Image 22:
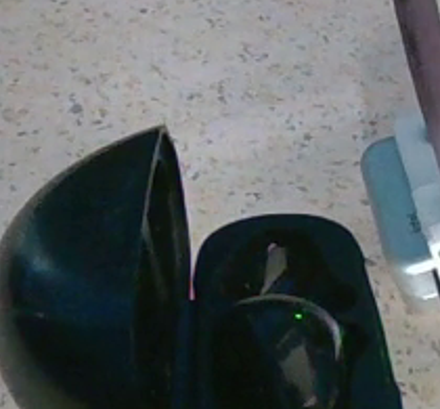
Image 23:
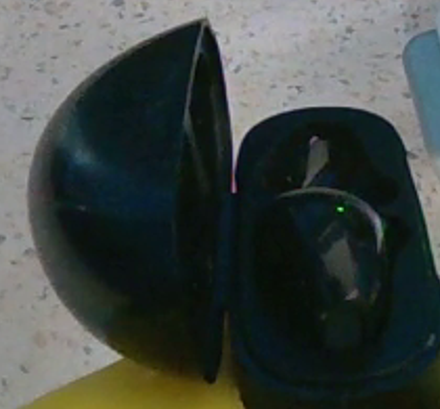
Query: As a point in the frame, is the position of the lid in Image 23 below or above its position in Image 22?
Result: Above
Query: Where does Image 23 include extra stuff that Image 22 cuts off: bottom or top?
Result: Bottom
